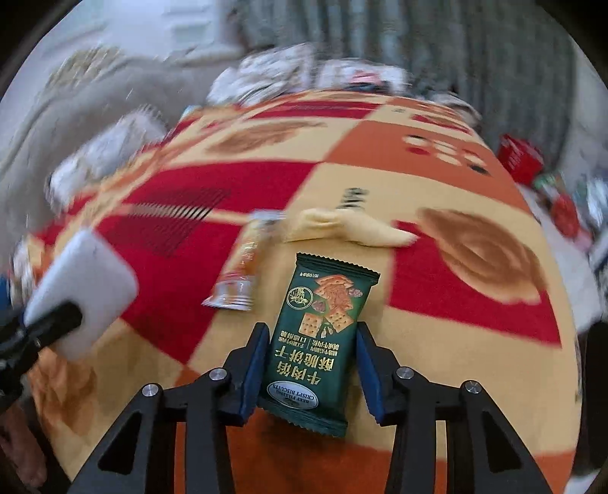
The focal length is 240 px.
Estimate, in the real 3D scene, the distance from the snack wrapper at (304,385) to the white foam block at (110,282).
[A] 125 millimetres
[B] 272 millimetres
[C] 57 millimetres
A

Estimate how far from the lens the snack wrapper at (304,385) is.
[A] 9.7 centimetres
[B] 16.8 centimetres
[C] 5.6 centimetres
A

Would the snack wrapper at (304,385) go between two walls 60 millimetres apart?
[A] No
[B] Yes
B

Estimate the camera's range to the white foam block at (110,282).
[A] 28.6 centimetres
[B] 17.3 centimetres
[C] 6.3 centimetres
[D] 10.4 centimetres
D

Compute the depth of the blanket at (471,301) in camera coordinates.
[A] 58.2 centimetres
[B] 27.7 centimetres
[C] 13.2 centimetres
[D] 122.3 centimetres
C

